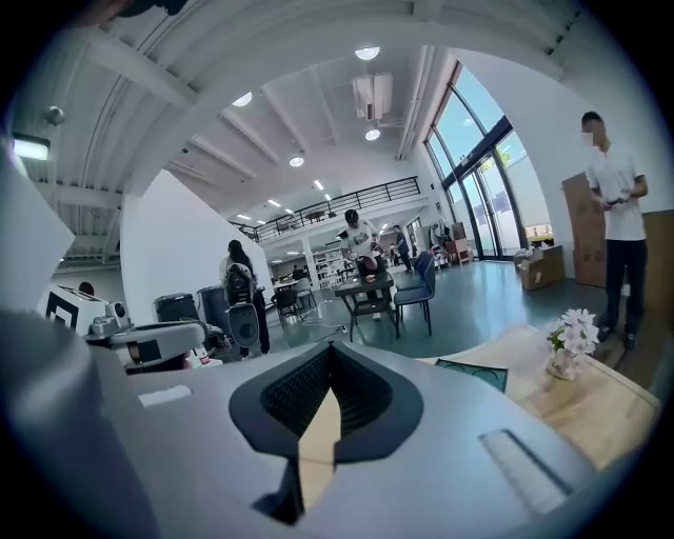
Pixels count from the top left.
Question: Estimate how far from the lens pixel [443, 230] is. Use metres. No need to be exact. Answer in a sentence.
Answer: Pixel [443, 230] lies at roughly 4.25 metres from the camera.

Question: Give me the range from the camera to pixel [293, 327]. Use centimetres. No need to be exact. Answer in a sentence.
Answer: In this image, the depth of pixel [293, 327] is roughly 263 centimetres.

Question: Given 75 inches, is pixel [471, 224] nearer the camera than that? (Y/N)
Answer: N

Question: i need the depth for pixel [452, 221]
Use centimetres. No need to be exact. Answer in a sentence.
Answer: The camera is separated from pixel [452, 221] by 427 centimetres.

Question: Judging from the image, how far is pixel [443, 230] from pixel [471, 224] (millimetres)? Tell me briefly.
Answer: Straight-line distance, pixel [443, 230] to pixel [471, 224]: 851 millimetres.

